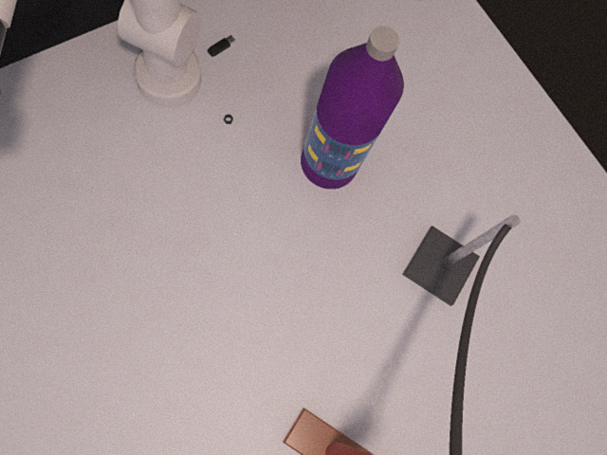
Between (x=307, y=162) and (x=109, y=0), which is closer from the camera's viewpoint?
(x=307, y=162)

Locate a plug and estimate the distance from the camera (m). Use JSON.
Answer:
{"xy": [221, 45], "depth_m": 0.892}

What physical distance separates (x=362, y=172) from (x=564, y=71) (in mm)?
1178

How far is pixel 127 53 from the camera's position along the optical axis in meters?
0.875

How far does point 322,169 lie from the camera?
796 mm

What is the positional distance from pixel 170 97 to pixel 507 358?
23.96 inches

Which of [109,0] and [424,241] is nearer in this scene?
[424,241]

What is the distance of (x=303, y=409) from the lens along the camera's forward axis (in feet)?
2.457

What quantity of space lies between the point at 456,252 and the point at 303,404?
0.938 feet

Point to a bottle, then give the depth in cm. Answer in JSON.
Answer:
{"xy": [353, 109], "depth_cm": 63.2}

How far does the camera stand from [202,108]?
866 millimetres

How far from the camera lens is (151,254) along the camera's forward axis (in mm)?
793

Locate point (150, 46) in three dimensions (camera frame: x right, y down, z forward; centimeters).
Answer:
(-19.4, -22.9, 73.1)

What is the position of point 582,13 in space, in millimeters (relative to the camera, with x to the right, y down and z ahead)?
(876, -671, 1812)

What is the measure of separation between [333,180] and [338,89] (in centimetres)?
21.0

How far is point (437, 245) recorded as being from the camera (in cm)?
83.7

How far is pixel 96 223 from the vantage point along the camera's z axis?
2.610 feet

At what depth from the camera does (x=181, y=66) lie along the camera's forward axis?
81.0 centimetres
